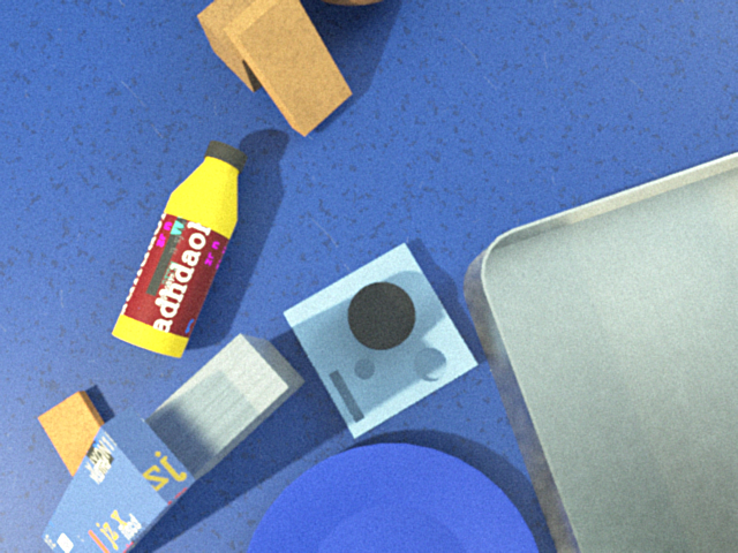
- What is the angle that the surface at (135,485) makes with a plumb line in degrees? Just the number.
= 41
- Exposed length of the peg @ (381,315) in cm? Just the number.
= 2
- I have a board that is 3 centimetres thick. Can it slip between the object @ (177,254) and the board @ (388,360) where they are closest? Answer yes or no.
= Yes
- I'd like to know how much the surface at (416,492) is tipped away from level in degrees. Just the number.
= 20
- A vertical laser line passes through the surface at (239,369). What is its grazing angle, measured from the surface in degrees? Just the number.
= 90
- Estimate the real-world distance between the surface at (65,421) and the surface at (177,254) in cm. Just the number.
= 15
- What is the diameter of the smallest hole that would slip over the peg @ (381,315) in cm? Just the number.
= 5
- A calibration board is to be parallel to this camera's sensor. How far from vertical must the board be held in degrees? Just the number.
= 82
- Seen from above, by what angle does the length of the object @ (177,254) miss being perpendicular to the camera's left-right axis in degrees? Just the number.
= 16
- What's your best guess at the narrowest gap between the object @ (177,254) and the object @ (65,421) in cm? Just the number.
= 5
